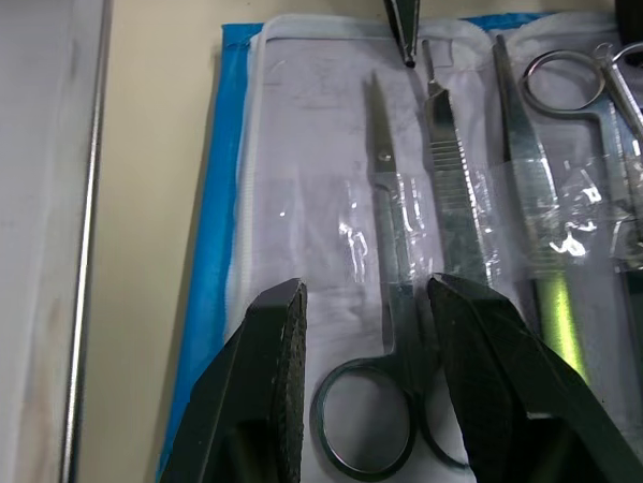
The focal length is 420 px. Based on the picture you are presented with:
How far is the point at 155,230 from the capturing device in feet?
0.435

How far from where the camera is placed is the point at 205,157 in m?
0.141

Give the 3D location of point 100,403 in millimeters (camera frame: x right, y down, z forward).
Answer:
(-60, 44, 113)

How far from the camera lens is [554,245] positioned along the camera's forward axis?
0.107 metres

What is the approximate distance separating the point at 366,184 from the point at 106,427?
0.097 metres

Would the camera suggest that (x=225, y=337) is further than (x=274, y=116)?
No

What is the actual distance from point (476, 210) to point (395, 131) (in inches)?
1.39

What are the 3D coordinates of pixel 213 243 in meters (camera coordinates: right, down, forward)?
(-0.030, 0.001, 0.116)

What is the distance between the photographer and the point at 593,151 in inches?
4.69

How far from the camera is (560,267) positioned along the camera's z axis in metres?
0.104

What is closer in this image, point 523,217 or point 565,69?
point 523,217

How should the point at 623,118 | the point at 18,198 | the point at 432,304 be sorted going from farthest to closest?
the point at 18,198, the point at 623,118, the point at 432,304

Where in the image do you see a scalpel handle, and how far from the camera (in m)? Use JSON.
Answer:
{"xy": [456, 184], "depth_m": 0.119}

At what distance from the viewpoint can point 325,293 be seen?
0.373 ft

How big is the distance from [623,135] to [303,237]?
0.318 feet

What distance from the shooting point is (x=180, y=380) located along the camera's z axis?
0.339 feet

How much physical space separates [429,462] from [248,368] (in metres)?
0.053

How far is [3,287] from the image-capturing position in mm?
134
